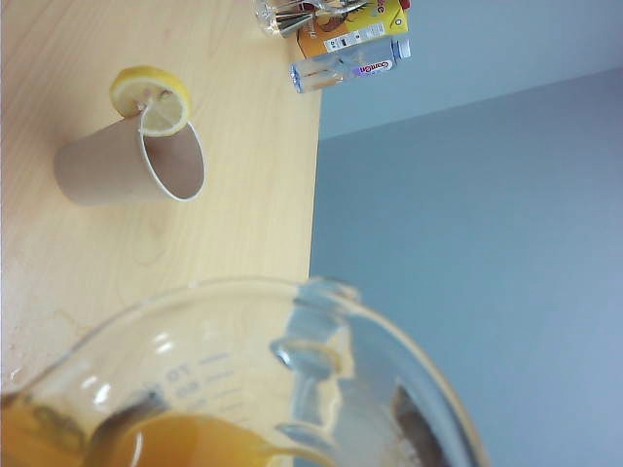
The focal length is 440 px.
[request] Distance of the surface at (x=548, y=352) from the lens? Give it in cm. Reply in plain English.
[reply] Along the camera's viewing axis, the surface at (x=548, y=352) is 152.5 centimeters out.
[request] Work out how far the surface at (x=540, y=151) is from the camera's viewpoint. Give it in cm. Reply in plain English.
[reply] The surface at (x=540, y=151) has a depth from the camera of 203.4 centimeters.
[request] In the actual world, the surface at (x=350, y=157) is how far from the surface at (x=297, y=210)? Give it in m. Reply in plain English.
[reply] The surface at (x=350, y=157) and the surface at (x=297, y=210) sit about 1.706 meters from each other.
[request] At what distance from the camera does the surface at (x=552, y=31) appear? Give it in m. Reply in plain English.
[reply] The surface at (x=552, y=31) appears at a camera distance of 2.028 meters.
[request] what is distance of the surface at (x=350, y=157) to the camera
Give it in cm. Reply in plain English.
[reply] Looking through the camera, the surface at (x=350, y=157) is about 245.6 centimeters away.
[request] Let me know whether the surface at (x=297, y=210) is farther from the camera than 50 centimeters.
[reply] Yes
